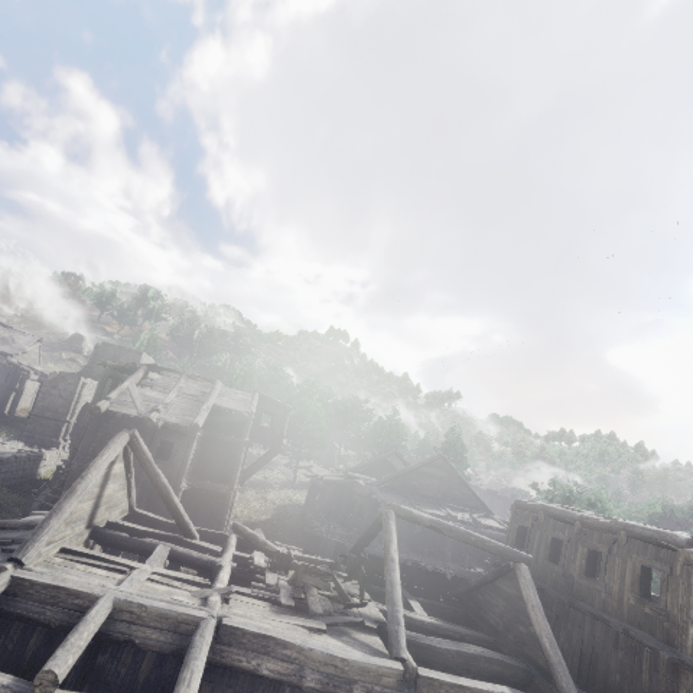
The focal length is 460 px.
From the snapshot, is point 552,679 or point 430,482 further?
point 430,482

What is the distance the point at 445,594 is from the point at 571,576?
16.9 ft

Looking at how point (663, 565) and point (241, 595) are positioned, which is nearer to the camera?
point (241, 595)

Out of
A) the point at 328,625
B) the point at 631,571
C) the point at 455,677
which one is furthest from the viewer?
the point at 631,571

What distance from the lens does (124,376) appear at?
3104cm

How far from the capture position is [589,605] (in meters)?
15.6

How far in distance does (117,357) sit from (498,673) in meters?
42.9

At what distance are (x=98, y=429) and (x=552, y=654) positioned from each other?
21088 mm

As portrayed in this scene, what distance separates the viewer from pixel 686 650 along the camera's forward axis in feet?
40.1

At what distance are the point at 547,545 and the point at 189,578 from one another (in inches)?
541

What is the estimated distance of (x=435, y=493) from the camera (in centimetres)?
3035

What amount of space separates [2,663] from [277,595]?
6.32m

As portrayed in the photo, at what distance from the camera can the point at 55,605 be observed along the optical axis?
31.9 ft

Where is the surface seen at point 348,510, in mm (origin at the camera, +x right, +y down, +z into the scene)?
(93, 11666, 32428)

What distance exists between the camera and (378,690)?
1033 centimetres

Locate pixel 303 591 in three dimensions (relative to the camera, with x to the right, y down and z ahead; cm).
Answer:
(-131, 745, 1386)

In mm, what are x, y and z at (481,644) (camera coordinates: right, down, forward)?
(4352, 9734, 15016)

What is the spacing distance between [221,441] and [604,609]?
2103cm

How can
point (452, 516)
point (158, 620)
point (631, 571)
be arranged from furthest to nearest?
point (452, 516) → point (631, 571) → point (158, 620)

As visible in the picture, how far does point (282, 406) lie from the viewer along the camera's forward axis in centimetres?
2955

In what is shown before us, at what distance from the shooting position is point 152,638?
9741mm

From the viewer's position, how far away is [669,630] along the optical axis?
12803 mm

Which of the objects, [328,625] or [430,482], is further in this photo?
[430,482]
